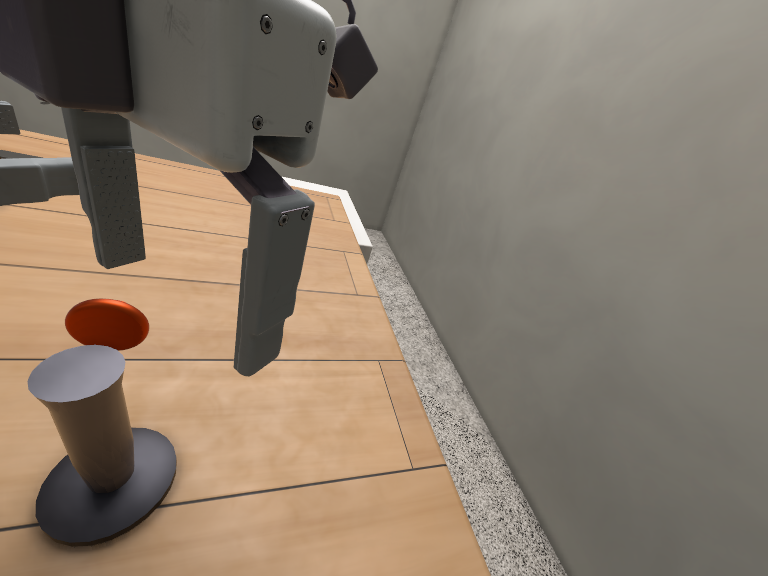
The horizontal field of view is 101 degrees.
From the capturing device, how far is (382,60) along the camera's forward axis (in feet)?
6.54

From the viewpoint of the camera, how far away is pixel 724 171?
0.74 m

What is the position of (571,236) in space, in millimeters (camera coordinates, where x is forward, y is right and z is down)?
(1085, 638, -175)

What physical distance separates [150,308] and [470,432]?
1252 millimetres

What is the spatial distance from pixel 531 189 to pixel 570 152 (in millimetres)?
182

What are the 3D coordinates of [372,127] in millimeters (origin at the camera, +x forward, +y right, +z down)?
(2215, -80, -1115)

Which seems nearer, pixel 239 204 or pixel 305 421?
pixel 305 421

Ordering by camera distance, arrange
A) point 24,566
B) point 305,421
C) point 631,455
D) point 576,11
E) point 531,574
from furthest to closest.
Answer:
point 576,11 → point 531,574 → point 631,455 → point 305,421 → point 24,566

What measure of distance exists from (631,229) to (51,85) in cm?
115.6

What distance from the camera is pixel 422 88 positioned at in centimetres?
214.9

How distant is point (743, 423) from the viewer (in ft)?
2.22

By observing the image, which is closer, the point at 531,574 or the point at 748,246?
the point at 748,246

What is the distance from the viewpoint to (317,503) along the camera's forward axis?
1.003ft

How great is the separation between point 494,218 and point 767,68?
32.99 inches

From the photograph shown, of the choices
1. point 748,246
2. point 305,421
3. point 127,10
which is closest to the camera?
point 127,10

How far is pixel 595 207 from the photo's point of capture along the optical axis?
101.7cm

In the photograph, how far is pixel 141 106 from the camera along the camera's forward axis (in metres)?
0.10

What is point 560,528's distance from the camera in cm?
102.8

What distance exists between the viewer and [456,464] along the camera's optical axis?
1.18m

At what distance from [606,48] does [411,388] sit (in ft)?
4.20

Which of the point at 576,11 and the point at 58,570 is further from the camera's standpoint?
the point at 576,11

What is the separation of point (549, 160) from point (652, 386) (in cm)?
82.4

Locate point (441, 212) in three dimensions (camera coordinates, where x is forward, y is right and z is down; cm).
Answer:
(186.5, 33.6, -44.2)
